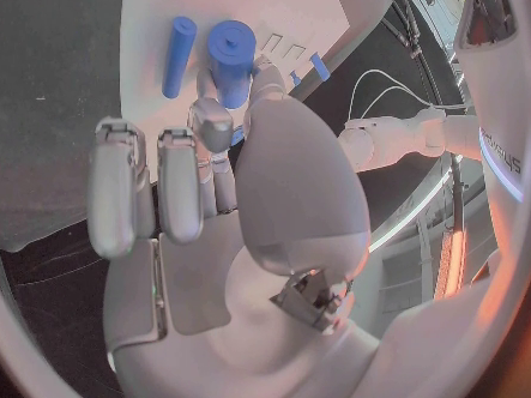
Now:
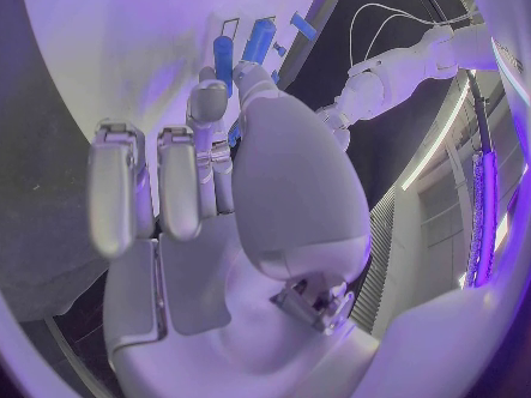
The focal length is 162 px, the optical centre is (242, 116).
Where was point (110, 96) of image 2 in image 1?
[163, 40]
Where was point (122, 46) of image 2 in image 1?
[197, 1]
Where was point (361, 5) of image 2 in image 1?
[368, 69]
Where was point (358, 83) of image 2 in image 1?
[352, 136]
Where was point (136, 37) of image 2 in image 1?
[209, 1]
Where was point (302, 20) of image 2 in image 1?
[319, 60]
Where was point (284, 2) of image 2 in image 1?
[312, 39]
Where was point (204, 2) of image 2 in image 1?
[264, 7]
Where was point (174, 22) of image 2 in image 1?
[239, 8]
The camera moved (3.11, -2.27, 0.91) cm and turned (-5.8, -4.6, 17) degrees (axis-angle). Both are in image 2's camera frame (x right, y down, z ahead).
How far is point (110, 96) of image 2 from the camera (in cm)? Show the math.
Same point in image 1: (163, 40)
Lens distortion: too large to triangulate
Estimated depth ≈ 8.5 cm
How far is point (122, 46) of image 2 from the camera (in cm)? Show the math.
Same point in image 1: (197, 1)
Lens distortion: too large to triangulate
Estimated depth ≈ 7.5 cm
